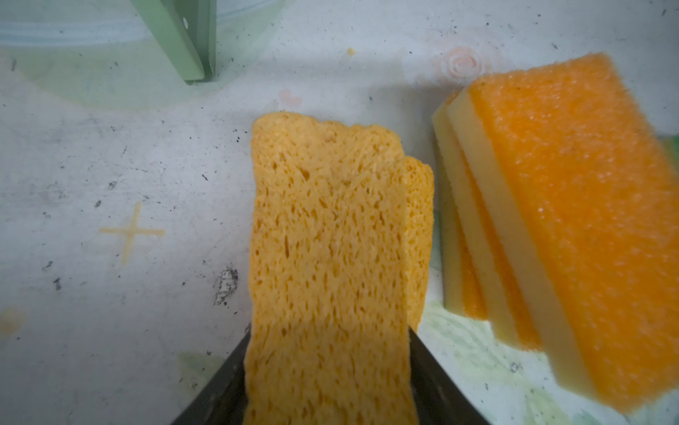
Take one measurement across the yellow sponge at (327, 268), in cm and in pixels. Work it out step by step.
Physical size ~ 4.8 cm
Edges: (250, 268), (405, 269)
Size in pixels = sqrt((405 - 250)**2 + (269 - 268)**2) = 155 px
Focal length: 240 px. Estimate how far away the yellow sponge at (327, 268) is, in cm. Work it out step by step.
Distance from the camera = focal length * physical size / size in pixels = 240 * 4.8 / 155 = 7.4 cm
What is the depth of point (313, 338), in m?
0.069
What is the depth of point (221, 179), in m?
0.144
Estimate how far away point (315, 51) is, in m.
0.174
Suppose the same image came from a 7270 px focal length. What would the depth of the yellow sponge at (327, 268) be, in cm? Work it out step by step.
Distance from the camera = focal length * physical size / size in pixels = 7270 * 4.8 / 155 = 225.1 cm
